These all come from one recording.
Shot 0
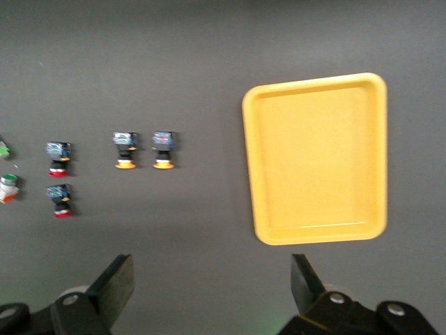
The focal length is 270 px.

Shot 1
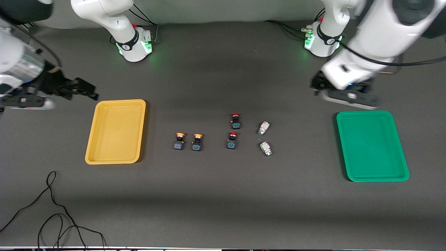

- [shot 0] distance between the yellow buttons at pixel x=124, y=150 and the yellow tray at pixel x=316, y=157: 40 cm
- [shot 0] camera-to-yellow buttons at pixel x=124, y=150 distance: 58 cm
